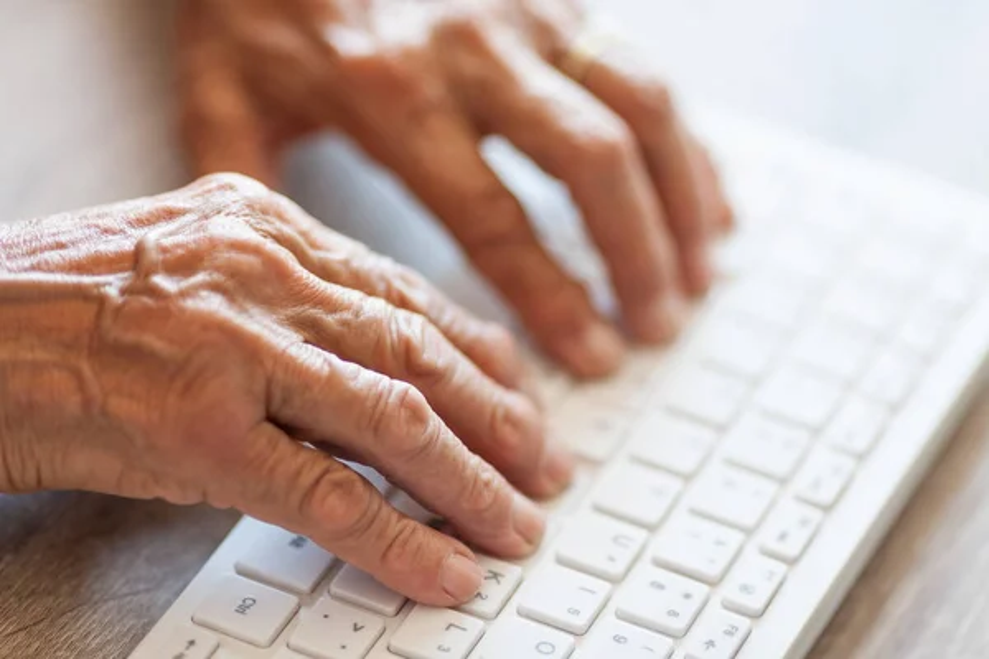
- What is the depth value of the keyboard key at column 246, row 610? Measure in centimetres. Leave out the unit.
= 37.3
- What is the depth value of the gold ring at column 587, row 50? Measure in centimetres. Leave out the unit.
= 47.6
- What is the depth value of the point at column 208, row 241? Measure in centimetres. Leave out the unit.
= 37.7
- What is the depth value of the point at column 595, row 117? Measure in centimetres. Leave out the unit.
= 44.9
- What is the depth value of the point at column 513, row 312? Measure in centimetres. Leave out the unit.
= 44.8
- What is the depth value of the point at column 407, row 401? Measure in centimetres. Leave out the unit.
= 37.0
